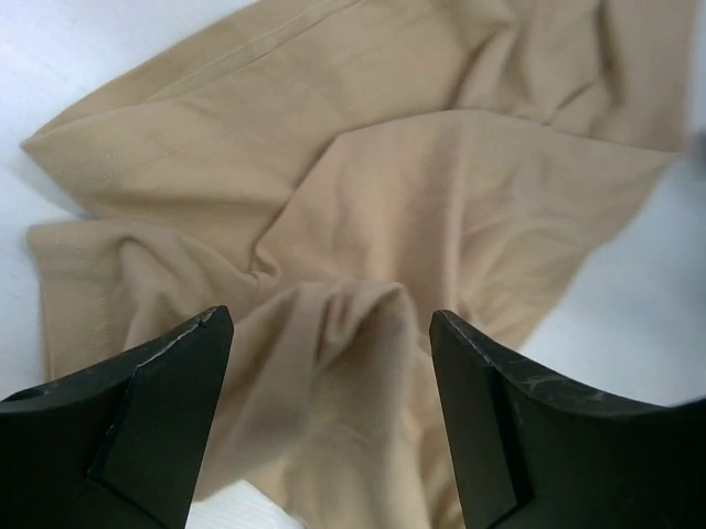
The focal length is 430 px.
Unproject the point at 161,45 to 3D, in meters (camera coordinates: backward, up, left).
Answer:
(-0.195, 0.101, 0.083)

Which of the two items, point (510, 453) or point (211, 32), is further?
point (211, 32)

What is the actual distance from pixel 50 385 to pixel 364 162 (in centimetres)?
17.3

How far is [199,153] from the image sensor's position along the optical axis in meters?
0.202

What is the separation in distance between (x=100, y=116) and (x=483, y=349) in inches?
7.36

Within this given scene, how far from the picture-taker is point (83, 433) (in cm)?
6.8

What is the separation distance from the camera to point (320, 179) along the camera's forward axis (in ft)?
0.713

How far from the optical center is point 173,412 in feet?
0.339

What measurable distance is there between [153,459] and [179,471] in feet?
0.052

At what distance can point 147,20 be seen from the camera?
192 millimetres

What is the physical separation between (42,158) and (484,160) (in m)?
0.213

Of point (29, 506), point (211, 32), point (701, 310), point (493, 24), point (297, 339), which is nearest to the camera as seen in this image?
point (29, 506)

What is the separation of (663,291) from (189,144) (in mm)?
301

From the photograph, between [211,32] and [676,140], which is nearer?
[211,32]

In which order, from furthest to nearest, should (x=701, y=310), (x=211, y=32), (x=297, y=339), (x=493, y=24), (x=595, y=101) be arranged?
(x=701, y=310) → (x=595, y=101) → (x=493, y=24) → (x=211, y=32) → (x=297, y=339)

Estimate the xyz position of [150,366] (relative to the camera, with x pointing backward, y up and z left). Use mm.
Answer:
(-93, -21, 42)

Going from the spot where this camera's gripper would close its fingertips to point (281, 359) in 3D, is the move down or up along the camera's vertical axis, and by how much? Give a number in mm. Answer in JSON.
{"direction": "down", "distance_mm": 20}

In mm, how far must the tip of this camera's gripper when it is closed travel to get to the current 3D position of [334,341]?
28

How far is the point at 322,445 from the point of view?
0.651ft

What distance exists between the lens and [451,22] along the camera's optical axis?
0.754ft

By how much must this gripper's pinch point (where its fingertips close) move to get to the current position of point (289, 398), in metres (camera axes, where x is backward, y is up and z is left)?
(-0.025, -0.036, 0.017)

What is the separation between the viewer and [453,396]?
117mm

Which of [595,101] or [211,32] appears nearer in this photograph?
[211,32]

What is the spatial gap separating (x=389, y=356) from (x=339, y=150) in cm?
10.6

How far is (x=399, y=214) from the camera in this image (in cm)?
22.9

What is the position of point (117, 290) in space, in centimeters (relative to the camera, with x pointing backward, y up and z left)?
(-19.7, -1.0, 10.4)

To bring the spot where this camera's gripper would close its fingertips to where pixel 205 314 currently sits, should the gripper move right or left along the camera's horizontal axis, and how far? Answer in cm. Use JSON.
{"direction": "left", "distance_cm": 3.8}
